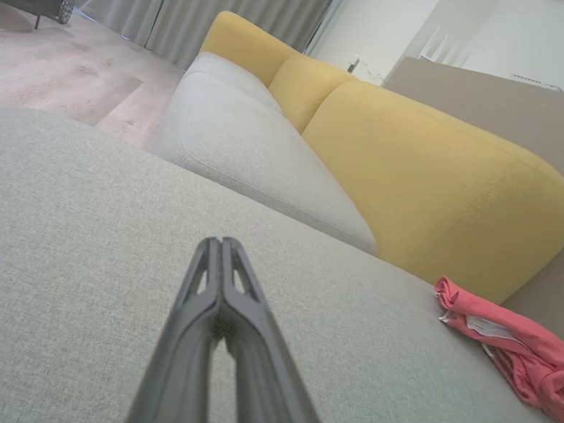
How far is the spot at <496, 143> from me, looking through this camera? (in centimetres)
88
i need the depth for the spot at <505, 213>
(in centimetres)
83
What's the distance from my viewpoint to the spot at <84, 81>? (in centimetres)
162
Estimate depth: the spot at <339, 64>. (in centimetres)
259
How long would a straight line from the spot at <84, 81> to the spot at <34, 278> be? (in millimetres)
1780
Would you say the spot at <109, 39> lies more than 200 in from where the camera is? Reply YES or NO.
NO
